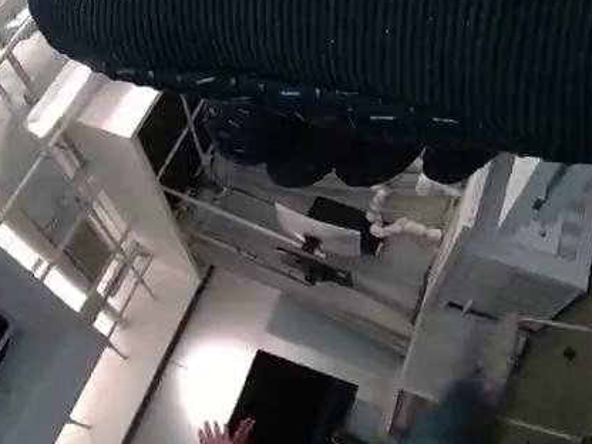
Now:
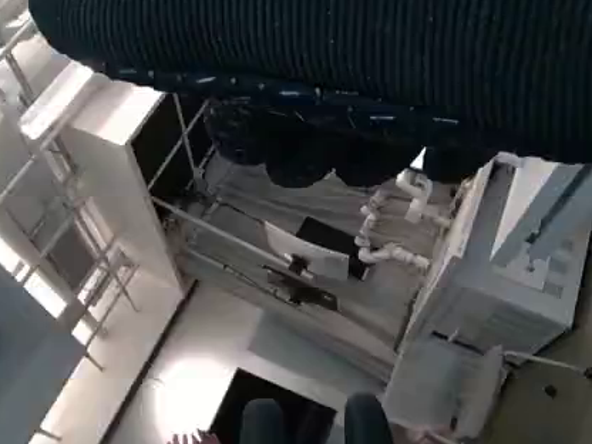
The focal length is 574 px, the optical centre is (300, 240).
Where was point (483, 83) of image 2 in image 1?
on the gripper
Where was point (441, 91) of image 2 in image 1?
on the gripper
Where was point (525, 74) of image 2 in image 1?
on the gripper
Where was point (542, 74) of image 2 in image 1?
on the gripper
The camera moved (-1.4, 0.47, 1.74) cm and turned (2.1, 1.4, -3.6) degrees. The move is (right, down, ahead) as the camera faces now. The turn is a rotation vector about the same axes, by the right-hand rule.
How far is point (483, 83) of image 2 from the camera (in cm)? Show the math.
Match in image 1: it moves with the camera, so can't triangulate
Depth ≈ 6.7 cm
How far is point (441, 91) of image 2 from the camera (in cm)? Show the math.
Match in image 1: it moves with the camera, so can't triangulate
Depth ≈ 6.9 cm
